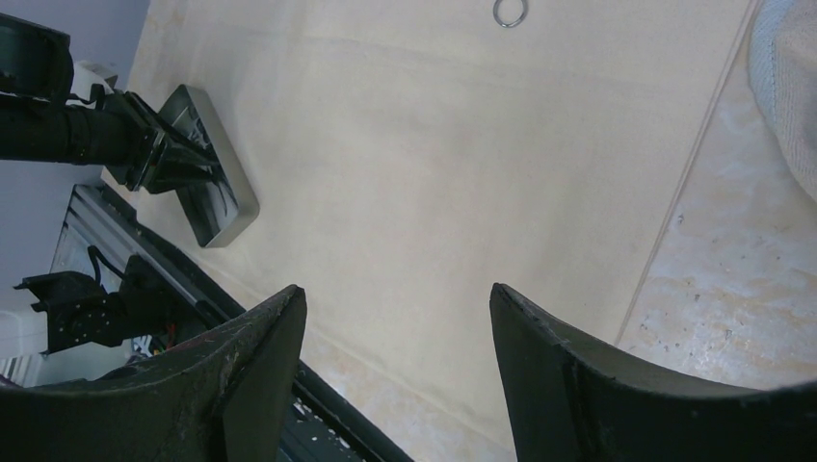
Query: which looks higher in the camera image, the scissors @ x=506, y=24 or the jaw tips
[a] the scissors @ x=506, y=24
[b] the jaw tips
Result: [a] the scissors @ x=506, y=24
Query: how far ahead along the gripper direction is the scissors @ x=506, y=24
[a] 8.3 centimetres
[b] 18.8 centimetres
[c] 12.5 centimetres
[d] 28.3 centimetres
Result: [d] 28.3 centimetres
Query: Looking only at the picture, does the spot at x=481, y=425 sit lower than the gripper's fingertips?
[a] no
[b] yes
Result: [b] yes
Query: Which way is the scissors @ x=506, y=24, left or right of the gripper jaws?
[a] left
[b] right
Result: [b] right
